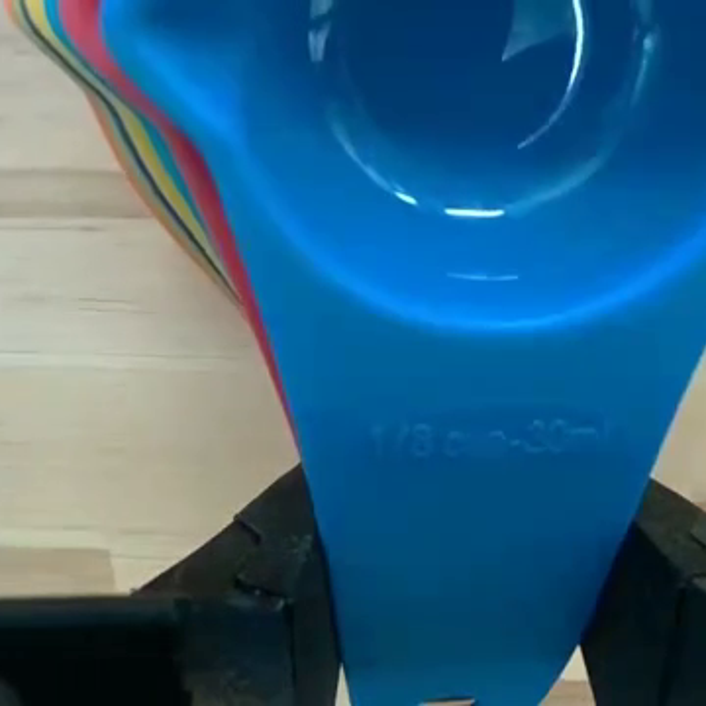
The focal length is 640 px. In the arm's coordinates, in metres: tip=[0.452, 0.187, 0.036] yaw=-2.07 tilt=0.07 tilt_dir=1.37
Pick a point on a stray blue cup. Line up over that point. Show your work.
Stray blue cup: at (501, 163)
Going straight down, the gripper lands at: (450, 463)
Offset right in the picture ≈ 0.003 m
Offset up in the picture ≈ 0.052 m
Picture right, in the arm's axes = (cos(yaw), sin(yaw)) = (cos(-2.07), sin(-2.07)) = (-0.479, -0.878)
Picture up, in the arm's axes = (-sin(yaw), cos(yaw)) = (0.878, -0.479)
Move = offset right * picture right + offset up * picture up = 0.003 * (-0.479, -0.878) + 0.052 * (0.878, -0.479) = (0.044, -0.028) m
New position = tip + move = (0.452, 0.187) + (0.044, -0.028) = (0.496, 0.159) m
Distance to move = sqrt(0.044^2 + (-0.028)^2) = 0.052 m
Lined up to begin with (within 0.02 m)? 0.052 >= 0.02, so no
